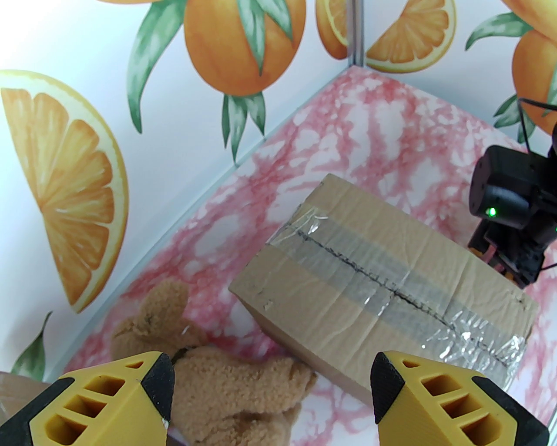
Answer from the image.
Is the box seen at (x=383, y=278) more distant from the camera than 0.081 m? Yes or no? Yes.
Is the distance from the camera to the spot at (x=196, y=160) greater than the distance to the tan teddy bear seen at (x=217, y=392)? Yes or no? Yes.
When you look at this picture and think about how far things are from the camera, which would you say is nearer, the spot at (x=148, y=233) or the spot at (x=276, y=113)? The spot at (x=148, y=233).
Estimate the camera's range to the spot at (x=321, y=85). Its depth is about 0.606 m.
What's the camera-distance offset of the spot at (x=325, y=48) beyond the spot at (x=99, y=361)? Roughly 0.193 m farther from the camera.
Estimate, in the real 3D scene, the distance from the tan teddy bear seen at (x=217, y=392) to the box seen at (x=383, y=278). Straight line: 0.162 m.
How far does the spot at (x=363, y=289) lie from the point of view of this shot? I'd estimate 0.193 m.
